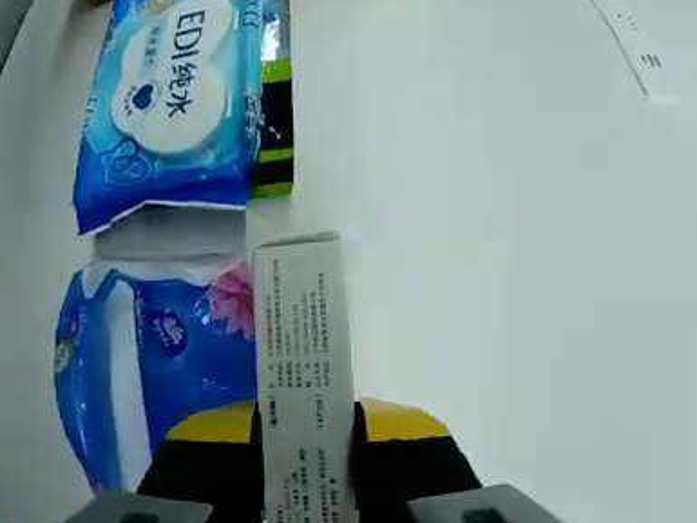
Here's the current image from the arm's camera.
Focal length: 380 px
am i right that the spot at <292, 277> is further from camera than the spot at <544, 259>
No.
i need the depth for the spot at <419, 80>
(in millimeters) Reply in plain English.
The spot at <419, 80> sits 208mm from the camera.
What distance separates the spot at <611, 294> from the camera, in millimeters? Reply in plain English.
In camera coordinates, the spot at <611, 294> has a depth of 184mm.
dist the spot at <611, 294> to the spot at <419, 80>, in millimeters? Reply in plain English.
The segment joining the spot at <611, 294> and the spot at <419, 80> has a length of 171mm.
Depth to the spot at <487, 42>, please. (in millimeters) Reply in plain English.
The z-distance from the camera to the spot at <487, 42> is 213mm.
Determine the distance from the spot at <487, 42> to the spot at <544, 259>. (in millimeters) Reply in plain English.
Going straight from the spot at <487, 42> to the spot at <544, 259> covers 146mm.
